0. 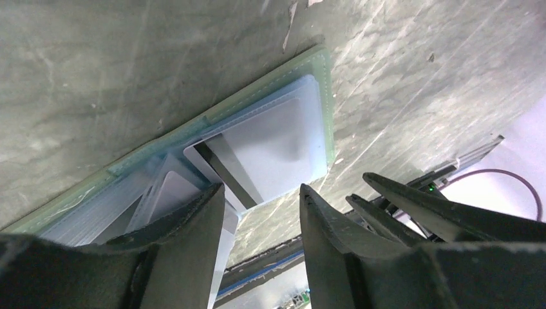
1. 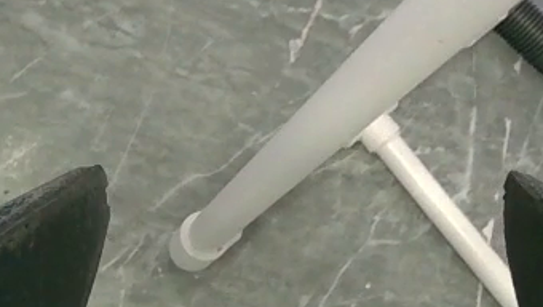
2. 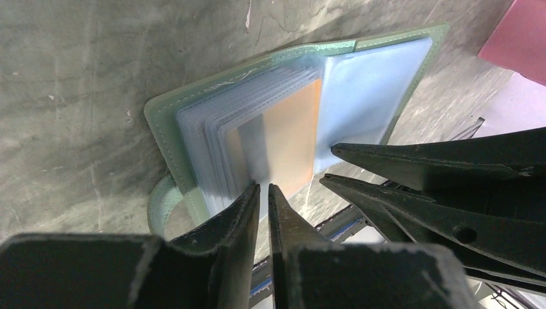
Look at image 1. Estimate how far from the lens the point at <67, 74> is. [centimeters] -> 53.3 cm
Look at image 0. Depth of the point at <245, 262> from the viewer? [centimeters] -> 29.8 cm
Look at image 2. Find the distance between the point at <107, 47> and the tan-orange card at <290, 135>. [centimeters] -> 8.4 cm
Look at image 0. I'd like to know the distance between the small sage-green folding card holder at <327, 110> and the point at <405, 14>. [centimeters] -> 5.8 cm
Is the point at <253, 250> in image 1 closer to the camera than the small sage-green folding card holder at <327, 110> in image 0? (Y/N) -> N
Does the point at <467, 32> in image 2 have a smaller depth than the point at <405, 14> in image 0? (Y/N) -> N
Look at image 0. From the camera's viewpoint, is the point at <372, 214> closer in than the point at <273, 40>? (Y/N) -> N
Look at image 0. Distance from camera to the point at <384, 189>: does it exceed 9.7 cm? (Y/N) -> Y
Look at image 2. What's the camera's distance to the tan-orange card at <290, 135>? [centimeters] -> 13.9 cm
